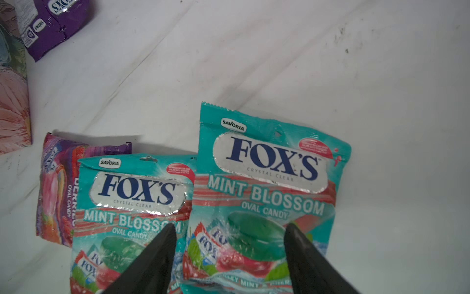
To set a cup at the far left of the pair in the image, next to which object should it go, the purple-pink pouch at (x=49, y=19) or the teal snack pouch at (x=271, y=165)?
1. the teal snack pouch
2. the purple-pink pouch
2
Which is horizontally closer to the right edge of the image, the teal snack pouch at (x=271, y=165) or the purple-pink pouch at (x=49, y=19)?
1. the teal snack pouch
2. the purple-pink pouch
1
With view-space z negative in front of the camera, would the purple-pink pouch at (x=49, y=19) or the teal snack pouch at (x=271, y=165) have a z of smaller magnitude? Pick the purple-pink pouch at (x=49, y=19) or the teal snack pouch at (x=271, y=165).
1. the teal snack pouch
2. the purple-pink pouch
1
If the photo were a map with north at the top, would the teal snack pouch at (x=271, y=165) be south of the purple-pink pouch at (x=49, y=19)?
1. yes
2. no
1
